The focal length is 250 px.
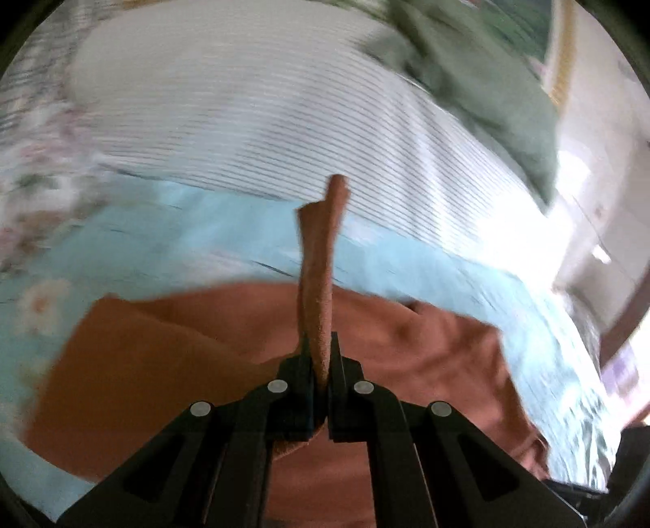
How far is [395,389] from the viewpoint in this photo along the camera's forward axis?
24.9 cm

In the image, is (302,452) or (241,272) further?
(241,272)

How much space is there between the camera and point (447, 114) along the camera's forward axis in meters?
0.342

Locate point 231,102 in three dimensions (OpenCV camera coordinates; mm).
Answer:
(-134, -258, 300)

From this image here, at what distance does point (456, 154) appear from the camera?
0.381 m

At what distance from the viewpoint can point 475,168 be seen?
402 millimetres

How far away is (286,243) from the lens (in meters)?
0.347

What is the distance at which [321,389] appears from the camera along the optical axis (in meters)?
0.087

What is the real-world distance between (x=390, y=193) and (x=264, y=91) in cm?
27.3

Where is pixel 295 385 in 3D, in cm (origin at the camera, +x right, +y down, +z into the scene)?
(-0.8, 3.9, 8.1)

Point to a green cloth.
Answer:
(488, 81)

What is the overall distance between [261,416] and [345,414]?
1.05 inches

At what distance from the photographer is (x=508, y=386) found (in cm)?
27.0

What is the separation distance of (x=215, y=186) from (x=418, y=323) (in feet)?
1.241

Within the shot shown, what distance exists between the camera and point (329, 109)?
0.323 metres

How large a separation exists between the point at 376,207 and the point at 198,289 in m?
0.327

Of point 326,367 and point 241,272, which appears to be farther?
point 241,272

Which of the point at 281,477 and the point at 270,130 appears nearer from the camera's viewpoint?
the point at 281,477
